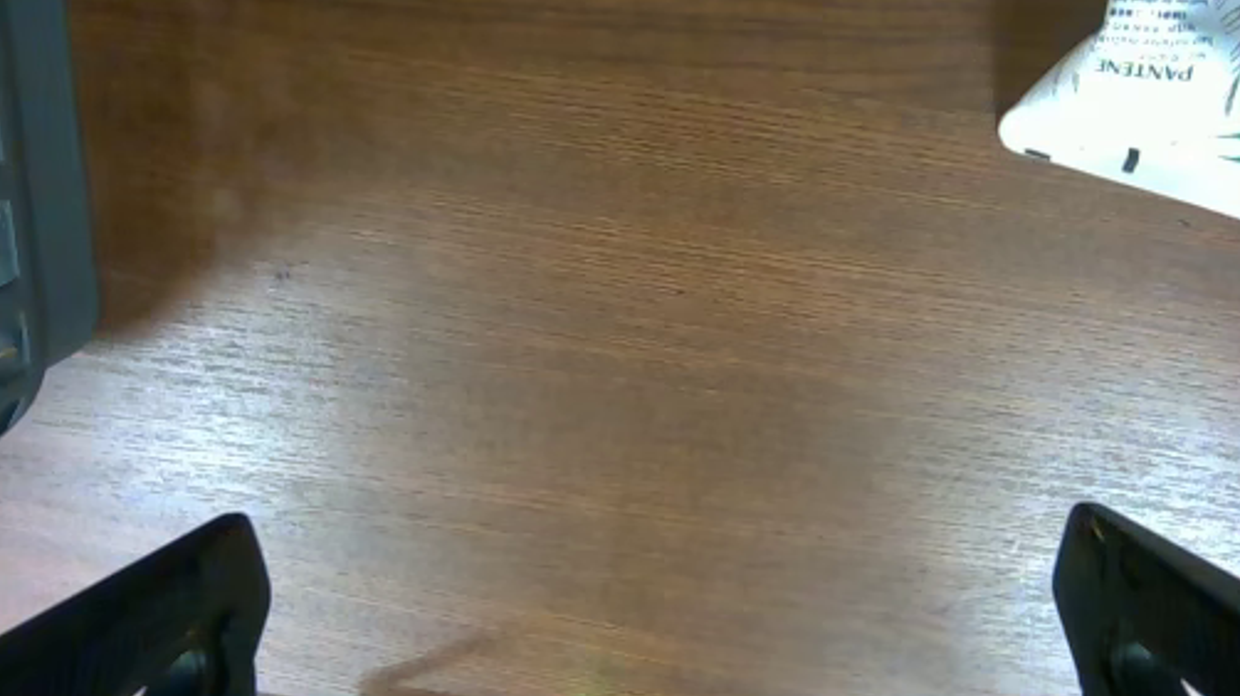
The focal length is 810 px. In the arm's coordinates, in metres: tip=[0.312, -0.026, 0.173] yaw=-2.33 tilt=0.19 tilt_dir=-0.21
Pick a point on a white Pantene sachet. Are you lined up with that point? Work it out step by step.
White Pantene sachet: pixel (1154, 109)
Where the gripper would land: (718, 213)
Error right in the picture ≈ 0.113 m
Error up in the picture ≈ 0.042 m
Picture right, in the arm's axes = (cos(yaw), sin(yaw)) = (cos(-2.33), sin(-2.33)) = (-0.688, -0.725)
Picture up, in the arm's axes = (-sin(yaw), cos(yaw)) = (0.725, -0.688)
Move = error right × picture right + error up × picture up = 0.113 × (-0.688, -0.725) + 0.042 × (0.725, -0.688) = (-0.047, -0.111) m
Goal = tip + move = (0.312, -0.026) + (-0.047, -0.111) = (0.265, -0.137) m
Length of the move = √((-0.047)² + (-0.111)²) = 0.121 m
Lined up (within 0.02 m)? 0.121 ≥ 0.02, so no
